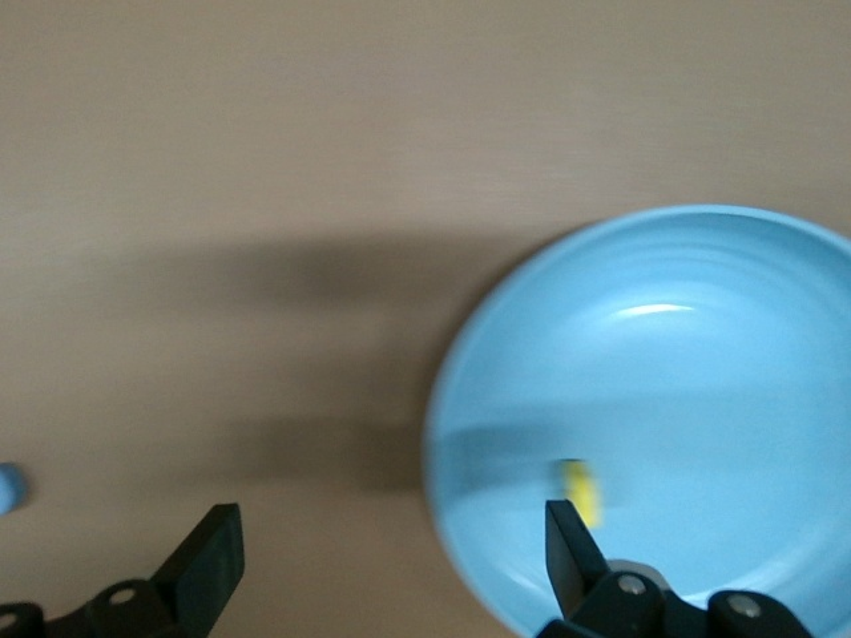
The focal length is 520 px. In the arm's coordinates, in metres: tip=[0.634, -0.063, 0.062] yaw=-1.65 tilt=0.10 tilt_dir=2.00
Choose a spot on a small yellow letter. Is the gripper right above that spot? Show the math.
Small yellow letter: at (581, 492)
Where the gripper would land: (414, 432)
Offset right in the picture ~ 0.071 m
Offset up in the picture ~ -0.020 m
Picture right, in the arm's axes = (cos(yaw), sin(yaw)) = (cos(-1.65), sin(-1.65)) = (-0.079, -0.997)
Picture up, in the arm's axes = (-sin(yaw), cos(yaw)) = (0.997, -0.079)
Move = offset right * picture right + offset up * picture up = 0.071 * (-0.079, -0.997) + (-0.020) * (0.997, -0.079) = (-0.026, -0.069) m
Goal = tip + move = (0.634, -0.063) + (-0.026, -0.069) = (0.608, -0.132) m
Distance to move = sqrt((-0.026)**2 + (-0.069)**2) = 0.074 m
Lined up (within 0.02 m)? 0.074 >= 0.02, so no
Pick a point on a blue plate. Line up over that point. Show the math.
Blue plate: at (665, 332)
Where the gripper would land: (414, 432)
Offset right in the picture ~ 0.103 m
Offset up in the picture ~ 0.047 m
Picture right, in the arm's axes = (cos(yaw), sin(yaw)) = (cos(-1.65), sin(-1.65)) = (-0.079, -0.997)
Picture up, in the arm's axes = (-sin(yaw), cos(yaw)) = (0.997, -0.079)
Move = offset right * picture right + offset up * picture up = 0.103 * (-0.079, -0.997) + 0.047 * (0.997, -0.079) = (0.039, -0.106) m
Goal = tip + move = (0.634, -0.063) + (0.039, -0.106) = (0.673, -0.169) m
Distance to move = sqrt(0.039**2 + (-0.106)**2) = 0.113 m
Lined up to begin with (within 0.02 m)? 0.113 >= 0.02, so no
